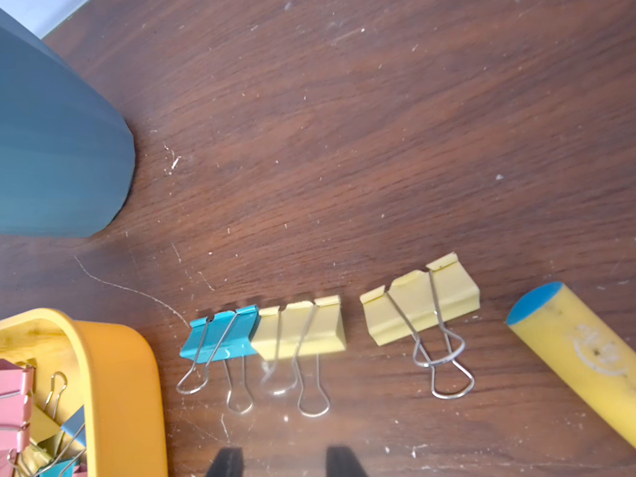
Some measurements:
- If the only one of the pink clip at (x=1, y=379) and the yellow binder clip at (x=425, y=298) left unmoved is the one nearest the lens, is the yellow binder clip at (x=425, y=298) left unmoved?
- Yes
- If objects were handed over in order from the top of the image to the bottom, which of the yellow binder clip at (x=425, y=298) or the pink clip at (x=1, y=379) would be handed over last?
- The pink clip
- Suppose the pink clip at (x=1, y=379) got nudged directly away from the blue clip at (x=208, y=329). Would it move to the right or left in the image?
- Left
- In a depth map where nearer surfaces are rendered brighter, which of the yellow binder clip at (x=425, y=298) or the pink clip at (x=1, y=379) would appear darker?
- The pink clip
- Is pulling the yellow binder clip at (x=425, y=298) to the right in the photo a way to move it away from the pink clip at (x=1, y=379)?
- Yes
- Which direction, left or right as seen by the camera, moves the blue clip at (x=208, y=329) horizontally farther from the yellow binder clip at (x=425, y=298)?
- Left
